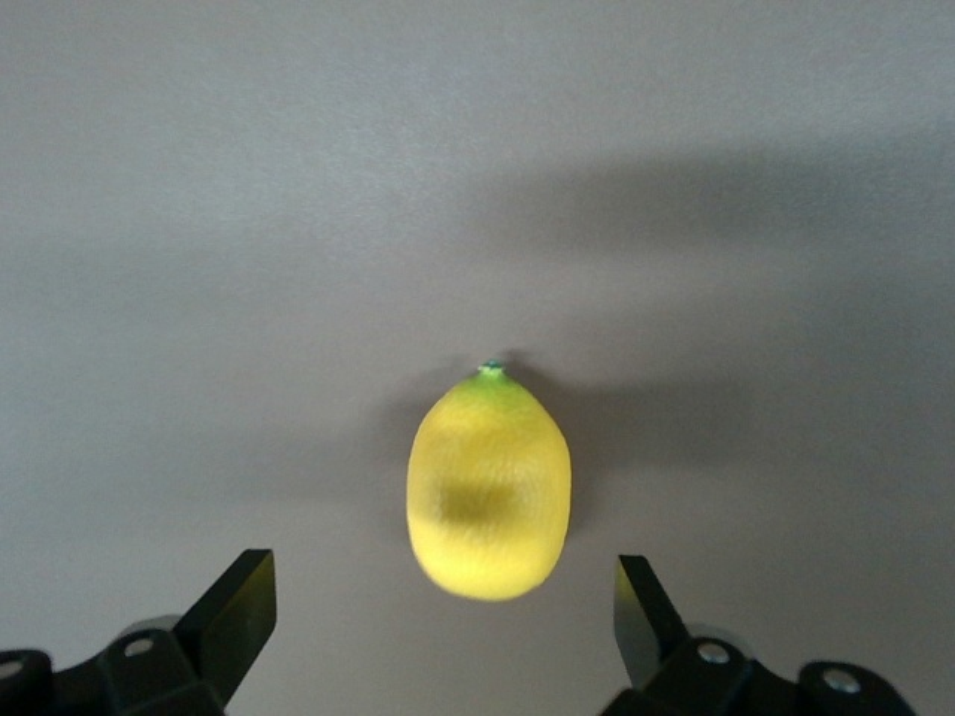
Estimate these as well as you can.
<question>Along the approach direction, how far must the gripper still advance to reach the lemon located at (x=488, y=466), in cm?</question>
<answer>2.9 cm</answer>
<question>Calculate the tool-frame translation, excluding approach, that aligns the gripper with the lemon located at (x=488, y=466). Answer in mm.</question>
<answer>Right 12 mm; up 26 mm</answer>
